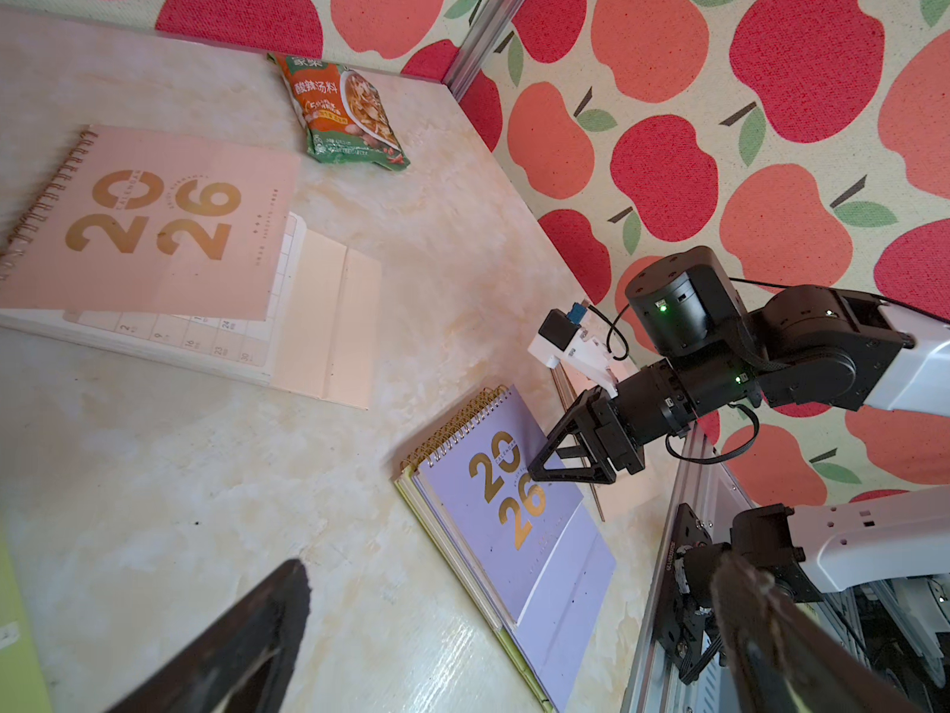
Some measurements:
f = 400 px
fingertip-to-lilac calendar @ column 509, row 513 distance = 27 centimeters.
